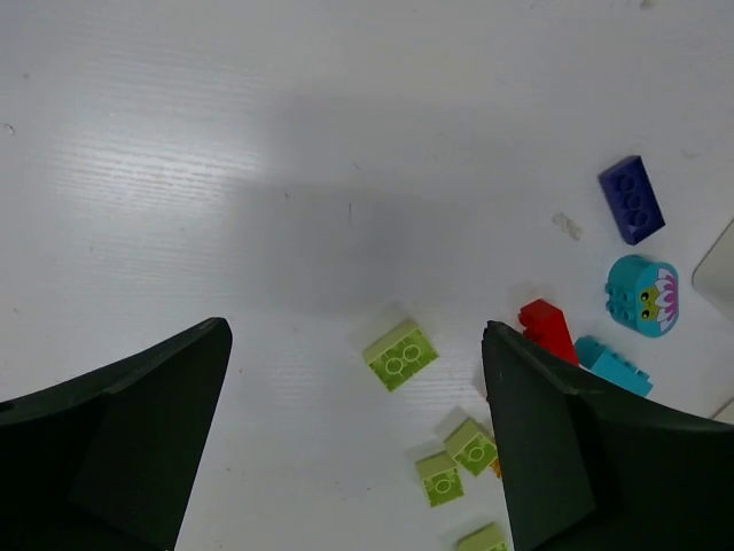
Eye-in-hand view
If the arm adds an item to the left end of the row formed by the purple brick near x=631, y=199 and the lime brick near x=400, y=356, which one does it go next to, the purple brick near x=631, y=199 or the lime brick near x=400, y=356?
1) the purple brick 2) the lime brick
=> 2)
Splitting the image with a vertical line between the lime brick near x=400, y=356 and the purple brick near x=631, y=199, is the lime brick near x=400, y=356 in the left or right part?
1) left 2) right
=> 1)
To drag a selection box from the center of the purple brick near x=631, y=199 to the center of the lime brick near x=400, y=356 in top-origin pixel coordinates, would the y displacement be negative or positive?
1) positive 2) negative
=> 1)
With scissors working down from the picture's top, which of the lime brick near x=400, y=356 or the purple brick near x=631, y=199 do they reach first?
1) the lime brick 2) the purple brick
=> 2)
